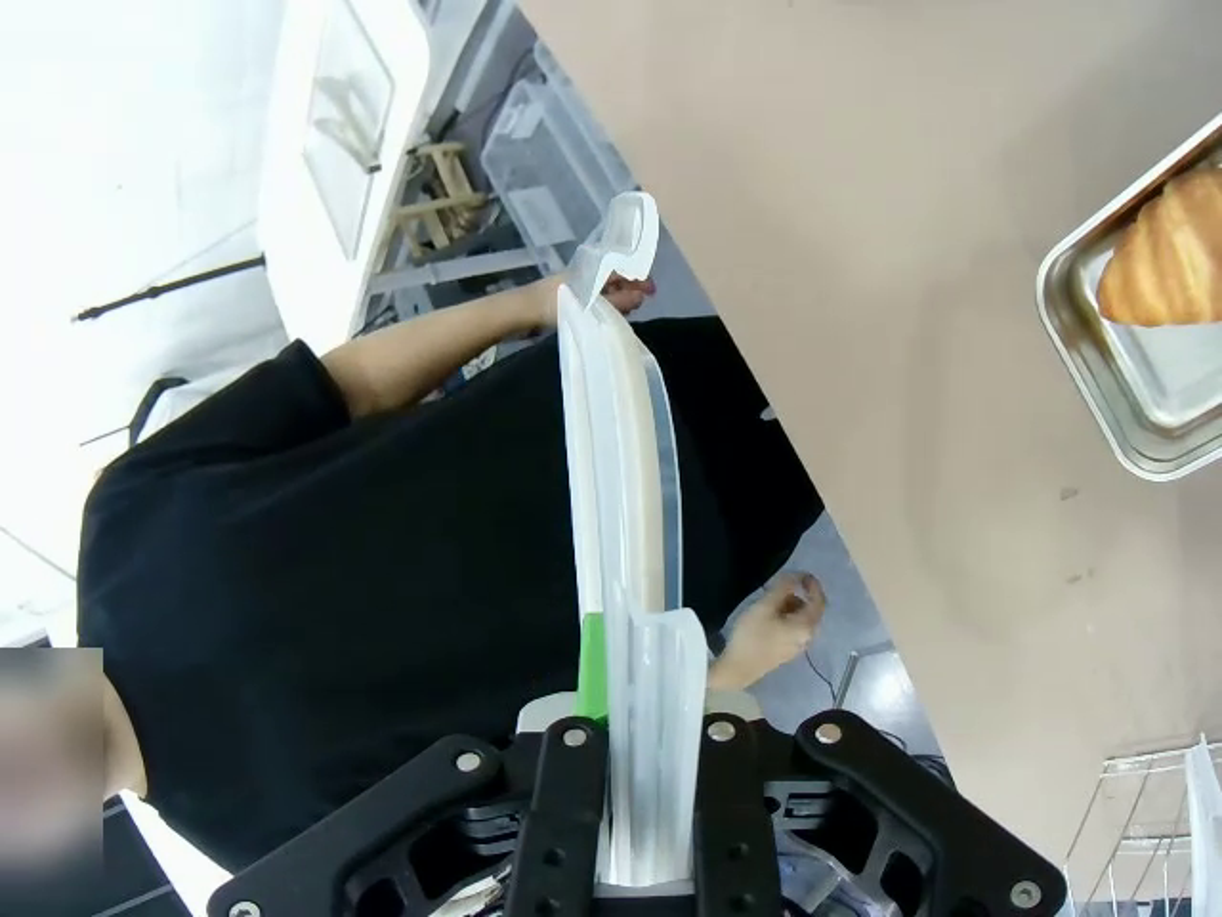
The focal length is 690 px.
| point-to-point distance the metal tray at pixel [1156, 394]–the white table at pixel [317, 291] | 1406 millimetres |
